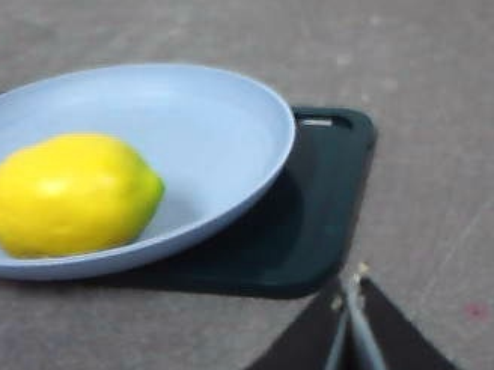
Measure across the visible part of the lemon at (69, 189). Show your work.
Actual size ≈ 5.4 cm
Edge pixels: (60, 136), (80, 252)
Size in the image = √((80 - 60)² + (252 - 136)²) = 118 px
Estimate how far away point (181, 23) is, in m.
0.583
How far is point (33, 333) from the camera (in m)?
0.289
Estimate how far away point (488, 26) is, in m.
0.555
